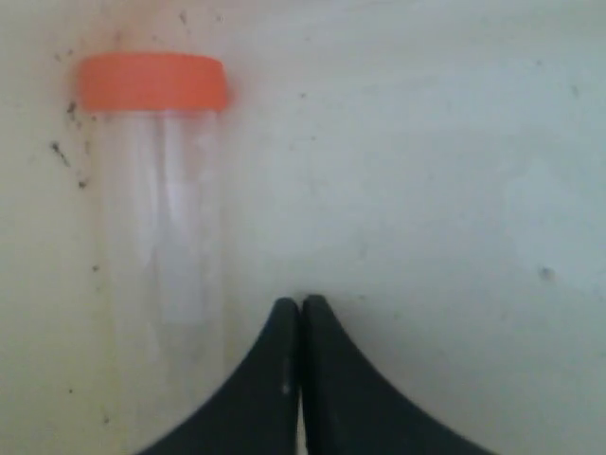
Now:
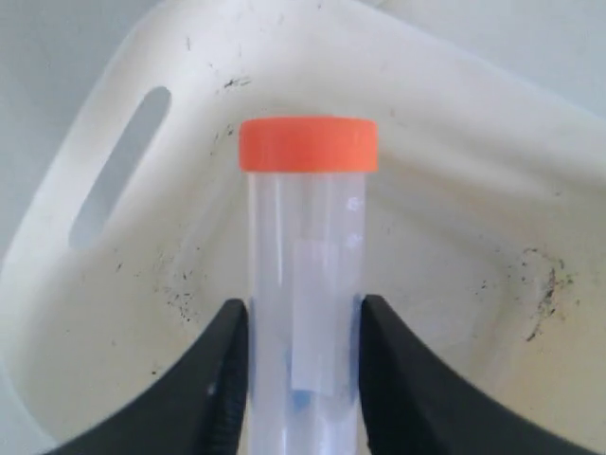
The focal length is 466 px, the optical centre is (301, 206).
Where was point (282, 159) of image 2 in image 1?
moved
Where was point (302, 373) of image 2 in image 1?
moved
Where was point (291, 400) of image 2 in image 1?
moved
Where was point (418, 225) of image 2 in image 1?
out of view
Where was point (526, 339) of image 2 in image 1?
out of view
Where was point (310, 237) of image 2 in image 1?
moved
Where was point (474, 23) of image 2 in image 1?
out of view
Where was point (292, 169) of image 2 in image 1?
moved
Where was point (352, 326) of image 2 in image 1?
on the gripper
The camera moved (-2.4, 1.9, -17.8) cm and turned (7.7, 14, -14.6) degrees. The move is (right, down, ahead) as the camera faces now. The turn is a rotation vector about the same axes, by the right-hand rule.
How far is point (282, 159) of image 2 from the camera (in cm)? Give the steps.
Same point in image 1: it moved, so can't triangulate
Estimated depth ≈ 10.3 cm
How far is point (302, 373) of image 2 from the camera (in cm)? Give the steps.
Same point in image 1: it moved, so can't triangulate
Estimated depth ≈ 11.7 cm
